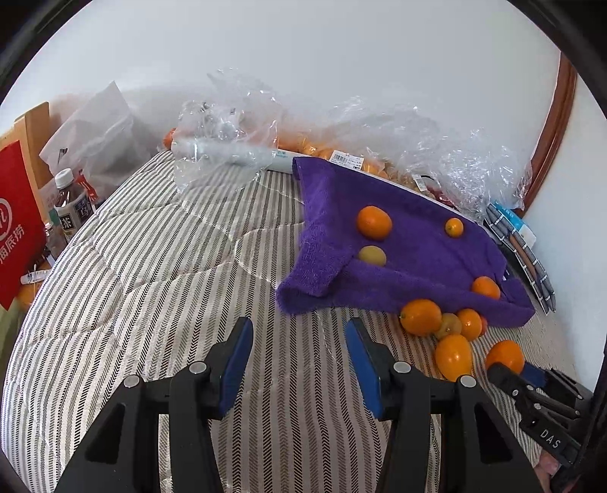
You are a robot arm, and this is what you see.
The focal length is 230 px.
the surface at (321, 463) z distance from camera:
9 centimetres
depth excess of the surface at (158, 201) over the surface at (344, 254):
6 centimetres
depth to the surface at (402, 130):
39 centimetres
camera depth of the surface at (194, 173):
22 centimetres
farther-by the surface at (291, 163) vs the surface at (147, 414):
27 centimetres
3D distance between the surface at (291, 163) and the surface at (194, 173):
15 centimetres
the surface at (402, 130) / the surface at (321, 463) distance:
52 centimetres
